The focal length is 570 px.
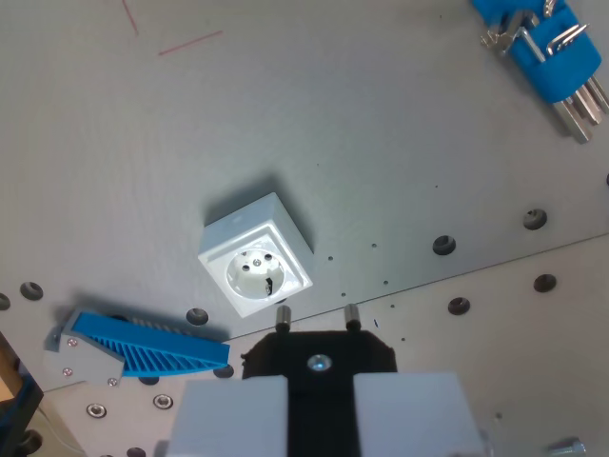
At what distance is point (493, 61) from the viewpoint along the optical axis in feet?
1.268

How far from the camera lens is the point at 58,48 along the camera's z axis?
37.6 cm

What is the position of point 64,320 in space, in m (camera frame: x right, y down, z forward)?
(-0.210, 0.074, 0.484)

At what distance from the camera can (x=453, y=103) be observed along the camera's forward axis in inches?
15.71

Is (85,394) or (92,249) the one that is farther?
(85,394)

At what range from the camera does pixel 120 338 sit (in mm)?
455

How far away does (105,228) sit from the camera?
1.450ft

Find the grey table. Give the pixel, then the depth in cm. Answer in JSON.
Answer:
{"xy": [381, 144], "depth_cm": 41.2}

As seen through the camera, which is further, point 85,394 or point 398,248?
point 85,394

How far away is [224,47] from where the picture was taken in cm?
37.7

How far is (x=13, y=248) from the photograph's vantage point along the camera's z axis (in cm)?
45.0

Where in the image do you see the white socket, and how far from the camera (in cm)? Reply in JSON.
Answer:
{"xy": [256, 255], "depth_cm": 41.5}

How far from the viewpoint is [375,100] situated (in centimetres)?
39.6

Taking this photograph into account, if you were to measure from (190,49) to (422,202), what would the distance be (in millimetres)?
199

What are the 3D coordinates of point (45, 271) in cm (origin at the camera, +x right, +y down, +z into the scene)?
(-21.5, 3.1, 46.1)

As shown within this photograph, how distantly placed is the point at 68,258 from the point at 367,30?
28.7 cm

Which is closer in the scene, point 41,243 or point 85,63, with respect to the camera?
point 85,63

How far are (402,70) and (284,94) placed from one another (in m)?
0.082

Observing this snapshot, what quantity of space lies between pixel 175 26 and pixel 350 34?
114 millimetres
